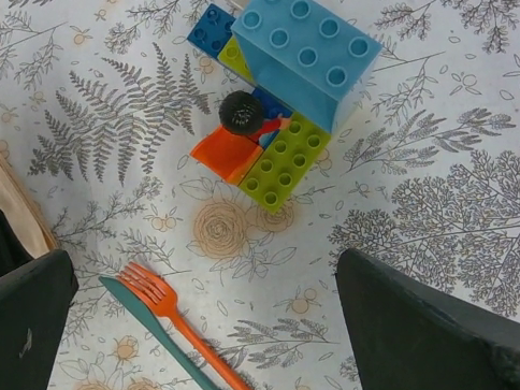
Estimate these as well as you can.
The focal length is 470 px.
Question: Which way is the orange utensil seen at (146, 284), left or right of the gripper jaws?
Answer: Left.

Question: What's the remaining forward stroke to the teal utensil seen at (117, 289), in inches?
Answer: Around 3.7 inches.

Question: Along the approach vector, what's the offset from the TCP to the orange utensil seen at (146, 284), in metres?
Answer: Around 0.095 metres.

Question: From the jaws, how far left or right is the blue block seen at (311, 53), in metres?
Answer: Right 0.048 metres.

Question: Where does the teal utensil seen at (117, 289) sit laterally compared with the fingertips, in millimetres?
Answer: Left 67 millimetres.

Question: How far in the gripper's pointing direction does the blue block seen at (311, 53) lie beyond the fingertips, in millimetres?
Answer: Around 106 millimetres.

